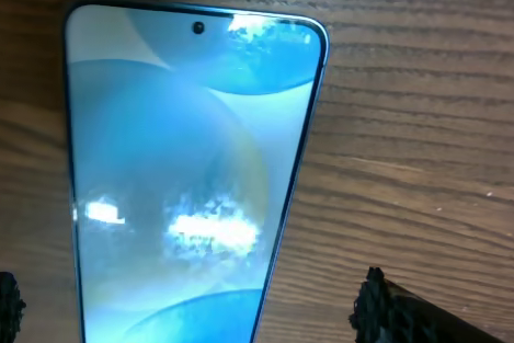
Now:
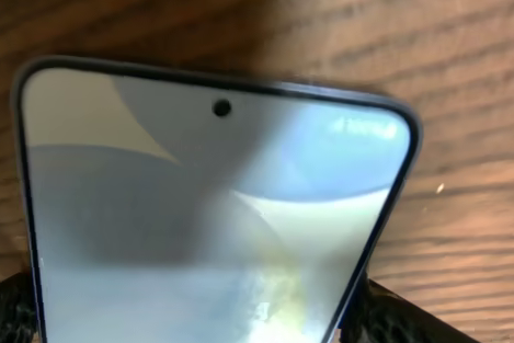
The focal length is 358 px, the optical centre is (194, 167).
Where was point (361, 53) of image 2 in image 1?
[498, 102]
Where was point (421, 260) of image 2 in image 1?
[457, 236]
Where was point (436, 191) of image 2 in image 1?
[488, 195]
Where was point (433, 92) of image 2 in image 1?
out of view
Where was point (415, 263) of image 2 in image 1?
[454, 238]
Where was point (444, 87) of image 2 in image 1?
out of view
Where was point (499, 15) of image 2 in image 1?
out of view
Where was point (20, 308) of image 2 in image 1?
on the gripper
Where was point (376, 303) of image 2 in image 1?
on the gripper
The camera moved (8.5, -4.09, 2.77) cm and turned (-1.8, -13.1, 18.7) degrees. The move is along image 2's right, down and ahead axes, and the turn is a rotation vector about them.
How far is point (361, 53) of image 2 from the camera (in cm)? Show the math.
Match in image 1: (498, 102)
Lens distortion: small
With the camera's turn undone = (498, 102) rotated by (1.8, 13.1, -18.7) degrees = (625, -65)
Parallax in x = 625 - 361 = 264 px
Pixels from centre = 625 - 194 = 431 px
Depth = (focal length × move right - pixels from centre × move ahead) / parallax = (358 × 8.5 - 431 × 2.77) / 264 = (3043 - 1193.87) / 264 = 1849.13 / 264 = 7.0 cm
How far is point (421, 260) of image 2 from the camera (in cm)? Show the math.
Match in image 1: (457, 236)
Lens distortion: small
With the camera's turn undone = (457, 236) rotated by (1.8, 13.1, -18.7) degrees = (619, 116)
Parallax in x = 619 - 421 = 198 px
Pixels from centre = 619 - 194 = 425 px
Depth = (focal length × move right - pixels from centre × move ahead) / parallax = (358 × 8.5 - 425 × 2.77) / 198 = (3043 - 1177.25) / 198 = 1865.75 / 198 = 9.4 cm
